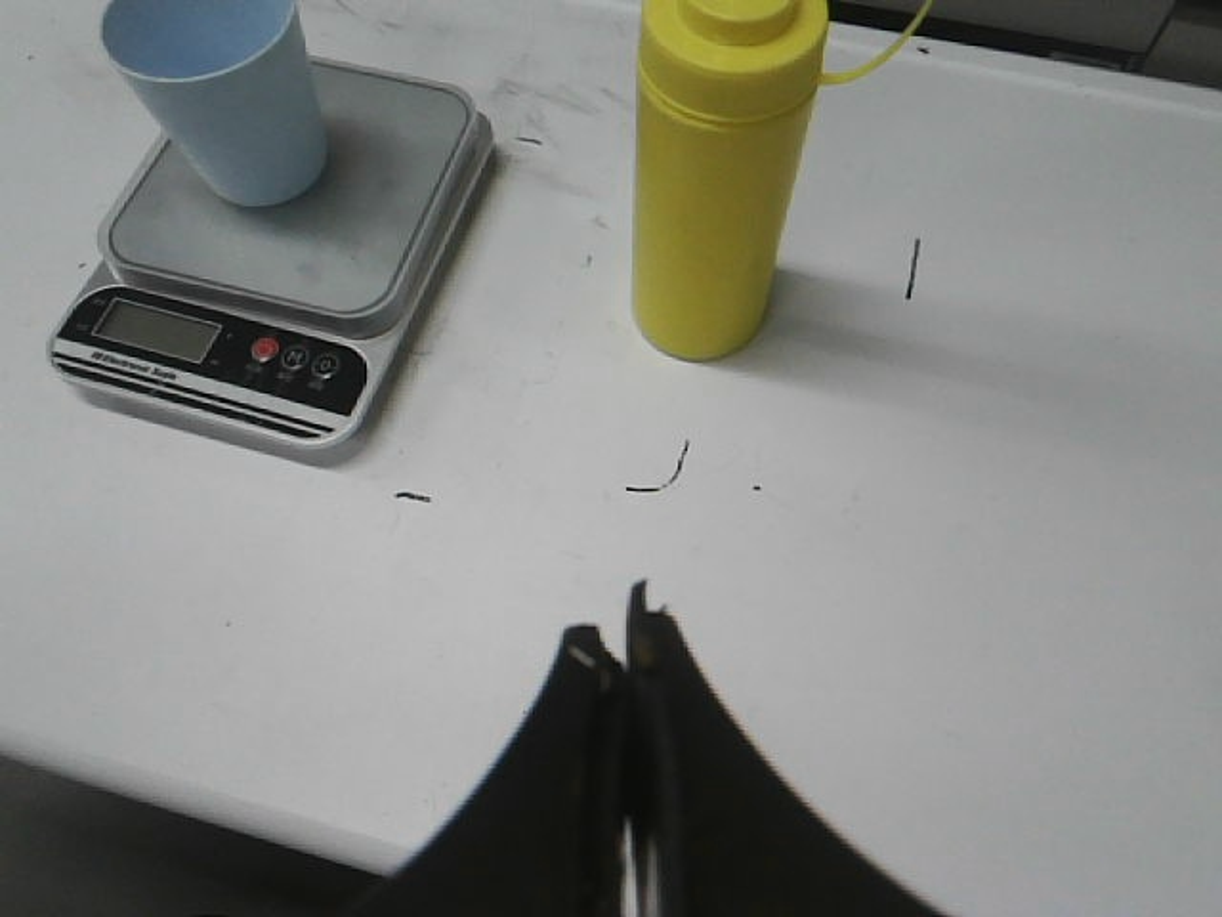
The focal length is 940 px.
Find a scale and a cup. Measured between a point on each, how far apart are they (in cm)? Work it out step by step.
Scale: at (252, 325), depth ≈ 42.0 cm
Cup: at (264, 144), depth ≈ 39.4 cm
Offset in the image plane ≈ 7.4 cm
Depth offset = 42.0 - 39.4 = 2.6 cm
Straight-line distance = √(offset in the image plane² + depth offset²) = √(7.4² + 2.6²) = 7.8 cm
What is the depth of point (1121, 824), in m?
0.34
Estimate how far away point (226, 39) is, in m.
0.41
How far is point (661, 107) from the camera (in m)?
0.32
